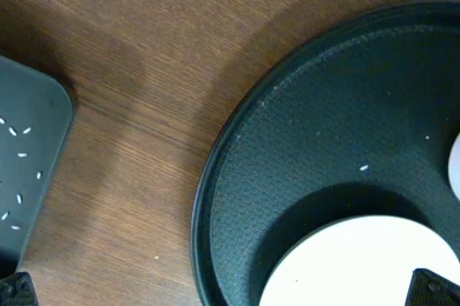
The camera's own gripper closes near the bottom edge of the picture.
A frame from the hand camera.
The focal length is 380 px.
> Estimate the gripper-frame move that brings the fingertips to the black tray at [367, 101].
Right by 0.113m, down by 0.022m, forward by 0.224m
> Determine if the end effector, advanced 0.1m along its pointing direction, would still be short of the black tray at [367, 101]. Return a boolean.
True
